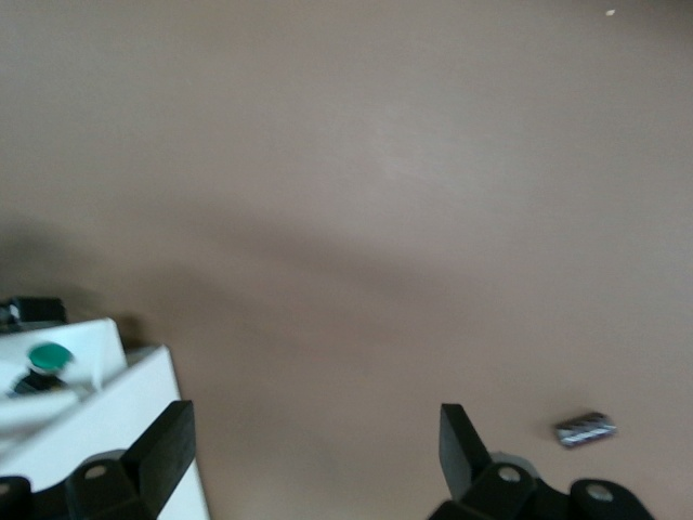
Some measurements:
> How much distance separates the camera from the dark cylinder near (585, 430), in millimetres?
522 millimetres
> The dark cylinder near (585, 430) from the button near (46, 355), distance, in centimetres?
62.4 centimetres
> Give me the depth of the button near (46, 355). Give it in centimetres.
42.2 centimetres
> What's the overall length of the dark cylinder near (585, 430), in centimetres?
6.8 centimetres
